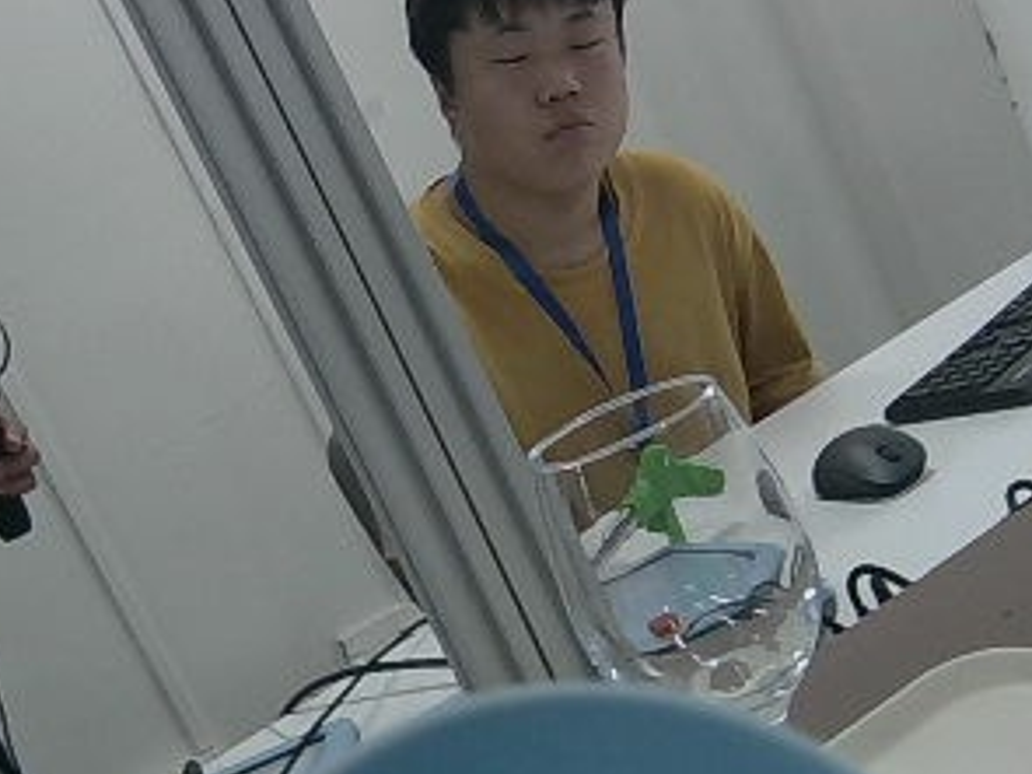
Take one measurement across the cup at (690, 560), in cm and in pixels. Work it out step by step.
Real span ≈ 7.3 cm
Edges: (570, 611), (796, 517)
Apparent span = √((796 − 570)² + (611 − 517)²) = 245 px
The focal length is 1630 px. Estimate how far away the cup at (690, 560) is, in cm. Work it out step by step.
Depth = focal length × real span / apparent span = 1630 × 7.3 / 245 = 48.6 cm
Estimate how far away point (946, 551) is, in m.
1.060
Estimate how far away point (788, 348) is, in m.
1.715
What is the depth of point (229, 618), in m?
2.554
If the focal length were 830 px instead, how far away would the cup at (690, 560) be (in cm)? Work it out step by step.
Depth = focal length × real span / apparent span = 830 × 7.3 / 245 = 24.7 cm
